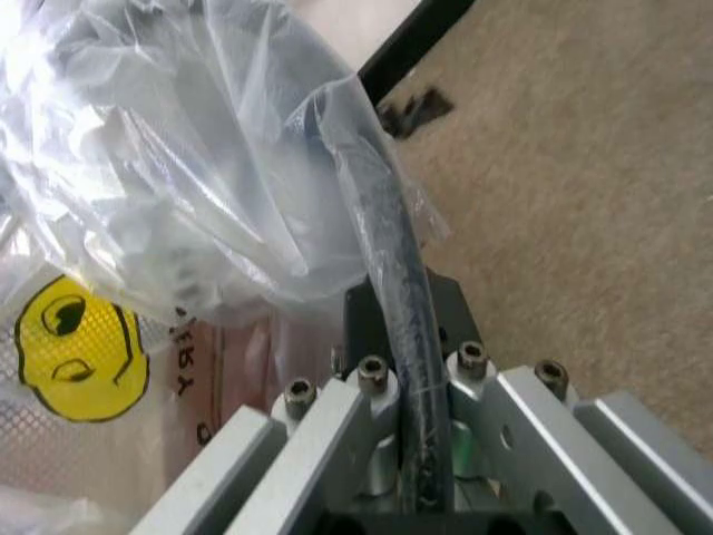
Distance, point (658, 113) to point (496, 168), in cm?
13.8 cm

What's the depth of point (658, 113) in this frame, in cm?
31.4 cm

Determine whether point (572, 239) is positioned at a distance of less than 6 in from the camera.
nope

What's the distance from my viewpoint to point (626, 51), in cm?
33.9 cm

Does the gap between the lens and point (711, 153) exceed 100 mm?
yep

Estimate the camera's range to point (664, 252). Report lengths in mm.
290 mm

